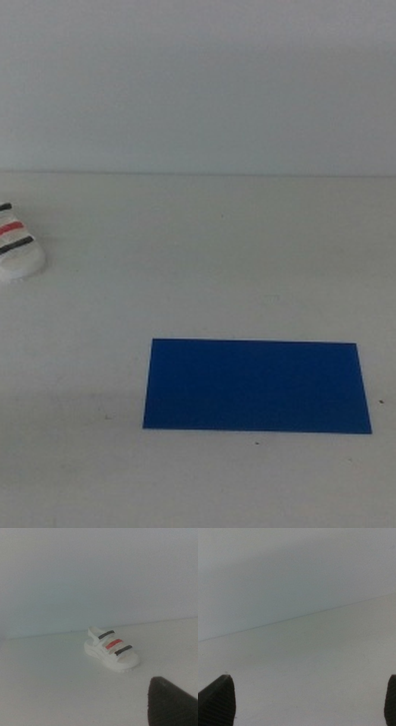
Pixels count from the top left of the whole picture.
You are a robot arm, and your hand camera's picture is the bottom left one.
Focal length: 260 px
how far the shoe at column 112, row 648 from gripper fingers
Round it. -> 14 inches
